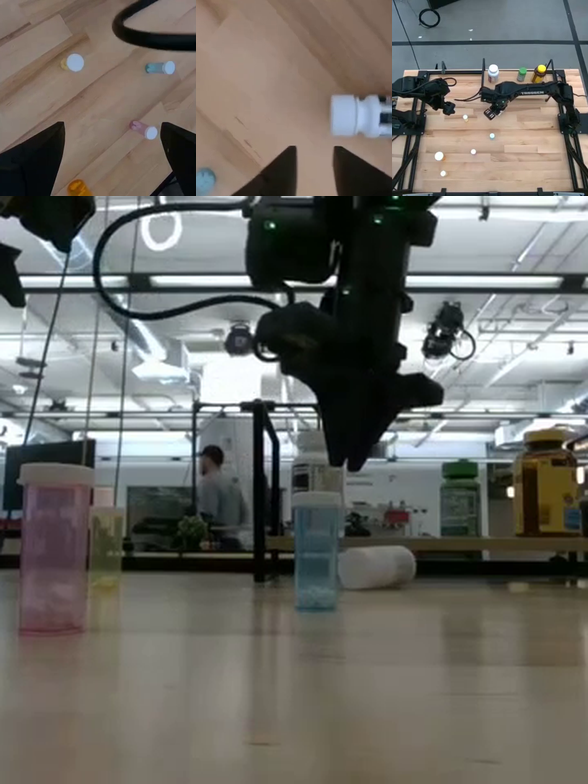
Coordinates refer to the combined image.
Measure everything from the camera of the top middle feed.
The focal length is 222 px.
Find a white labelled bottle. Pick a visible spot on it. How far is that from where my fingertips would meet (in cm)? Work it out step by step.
Where the fingertips would meet: pixel (316, 154), depth ≈ 10.9 cm
White labelled bottle: pixel (378, 116), depth ≈ 16.4 cm
Forward = object depth − fingertip depth = 16.4 − 10.9 = 5.5 cm
Right of the fingertips ≈ 5.1 cm
Down from the fingertips ≈ -1.9 cm
Straight-line distance = √(forward² + right² + down²) = √(5.5² + 5.1² + (-1.9)²) = 7.7 cm
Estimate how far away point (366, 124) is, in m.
0.169
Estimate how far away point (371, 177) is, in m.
0.072
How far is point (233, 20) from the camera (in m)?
0.191
